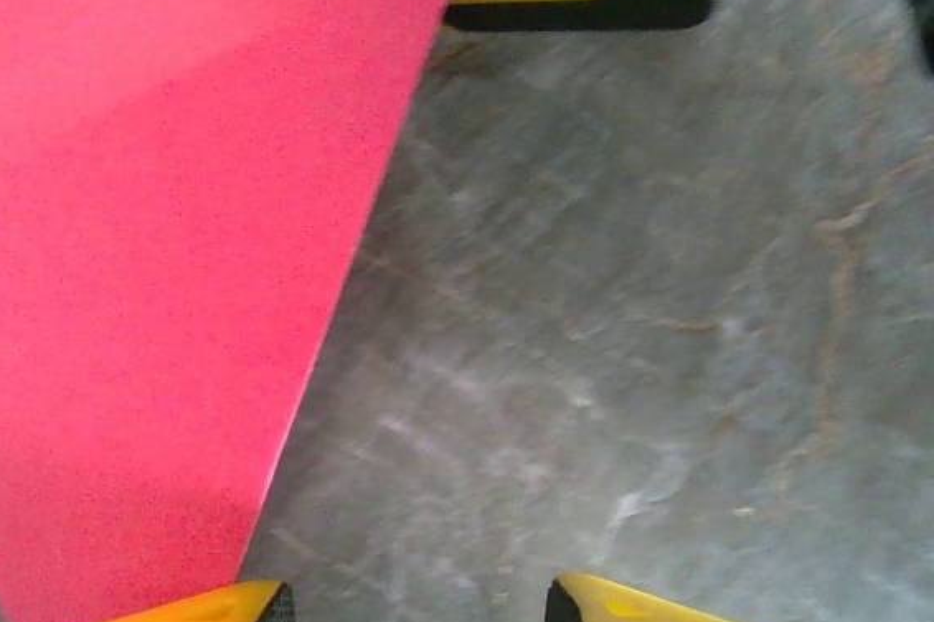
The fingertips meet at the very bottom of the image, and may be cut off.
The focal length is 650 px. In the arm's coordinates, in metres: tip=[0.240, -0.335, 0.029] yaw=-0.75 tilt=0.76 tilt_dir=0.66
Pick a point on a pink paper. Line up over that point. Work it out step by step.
Pink paper: at (96, 477)
Spot straight below the gripper: (393, 606)
Offset right in the image ≈ -0.051 m
Offset up in the image ≈ 0.021 m
Image right, in the arm's axes = (cos(yaw), sin(yaw)) = (cos(-0.75), sin(-0.75)) = (0.732, -0.682)
Image up, in the arm's axes = (-sin(yaw), cos(yaw)) = (0.682, 0.732)
Move = offset right × image right + offset up × image up = -0.051 × (0.732, -0.682) + 0.021 × (0.682, 0.732) = (-0.023, 0.050) m
New position = tip + move = (0.240, -0.335) + (-0.023, 0.050) = (0.217, -0.285) m
Distance to move = √((-0.023)² + 0.050²) = 0.055 m
Lined up before the move (within 0.02 m)? 0.055 ≥ 0.02, so no
